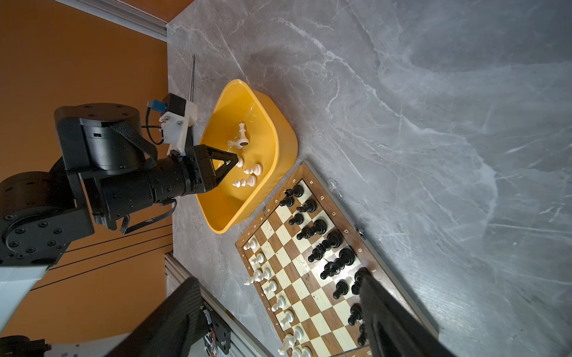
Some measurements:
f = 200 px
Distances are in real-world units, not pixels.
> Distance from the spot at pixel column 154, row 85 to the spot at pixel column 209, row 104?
Approximately 31.7 centimeters.
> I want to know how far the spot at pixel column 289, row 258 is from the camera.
Approximately 32.5 centimeters.
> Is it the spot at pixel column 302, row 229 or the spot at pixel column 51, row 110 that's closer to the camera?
The spot at pixel column 302, row 229.
